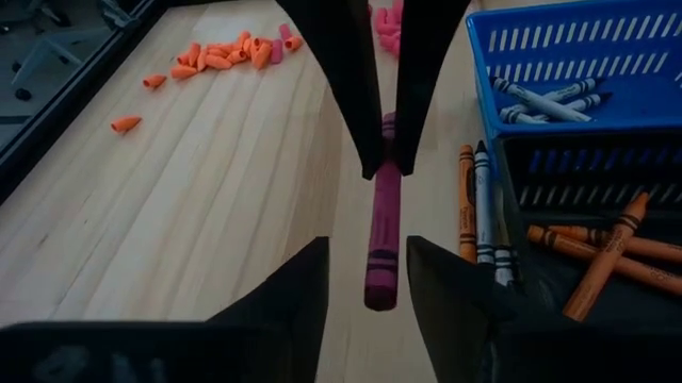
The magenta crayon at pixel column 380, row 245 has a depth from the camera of 9.1 centimeters.
